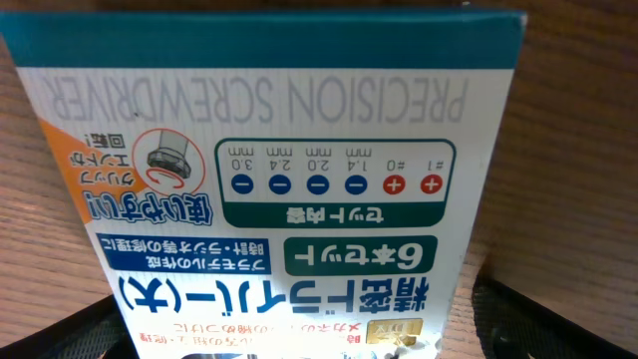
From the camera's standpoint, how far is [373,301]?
2.70 inches

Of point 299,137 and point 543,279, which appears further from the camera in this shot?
point 543,279

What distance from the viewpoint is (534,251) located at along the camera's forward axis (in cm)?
9.0

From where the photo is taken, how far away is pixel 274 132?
0.053 meters

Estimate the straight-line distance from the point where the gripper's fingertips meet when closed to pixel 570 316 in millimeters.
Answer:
81

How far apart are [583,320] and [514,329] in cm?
4.7

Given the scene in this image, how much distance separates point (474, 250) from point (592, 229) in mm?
31

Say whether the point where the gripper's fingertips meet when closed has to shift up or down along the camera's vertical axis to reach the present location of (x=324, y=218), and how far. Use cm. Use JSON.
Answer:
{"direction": "up", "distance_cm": 2.6}

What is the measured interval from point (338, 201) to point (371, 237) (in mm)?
10

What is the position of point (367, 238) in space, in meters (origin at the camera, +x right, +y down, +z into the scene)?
(0.009, 0.011, 0.062)

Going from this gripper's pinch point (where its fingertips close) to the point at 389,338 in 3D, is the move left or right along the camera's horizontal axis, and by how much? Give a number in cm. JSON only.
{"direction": "right", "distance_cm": 1.7}

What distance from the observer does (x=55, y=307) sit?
0.111m

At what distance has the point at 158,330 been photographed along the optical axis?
73 millimetres

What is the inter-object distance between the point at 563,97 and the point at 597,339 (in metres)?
0.049

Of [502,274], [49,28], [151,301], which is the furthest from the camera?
[502,274]

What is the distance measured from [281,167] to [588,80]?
0.067 meters

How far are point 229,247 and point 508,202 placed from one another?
0.069 meters

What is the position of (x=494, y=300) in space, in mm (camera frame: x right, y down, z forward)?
(46, 32, 84)

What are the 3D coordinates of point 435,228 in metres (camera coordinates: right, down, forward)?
(0.022, 0.009, 0.061)

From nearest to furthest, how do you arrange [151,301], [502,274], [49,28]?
[49,28]
[151,301]
[502,274]

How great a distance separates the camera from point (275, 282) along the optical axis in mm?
66

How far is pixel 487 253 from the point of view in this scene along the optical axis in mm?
90

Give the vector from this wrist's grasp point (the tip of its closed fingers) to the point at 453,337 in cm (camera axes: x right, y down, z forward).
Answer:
(4.5, 1.9, 1.2)

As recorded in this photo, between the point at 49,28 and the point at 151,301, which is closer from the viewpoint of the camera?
the point at 49,28

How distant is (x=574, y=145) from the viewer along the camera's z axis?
0.074 meters

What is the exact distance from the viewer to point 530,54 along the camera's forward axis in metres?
0.065

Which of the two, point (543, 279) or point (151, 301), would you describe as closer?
point (151, 301)
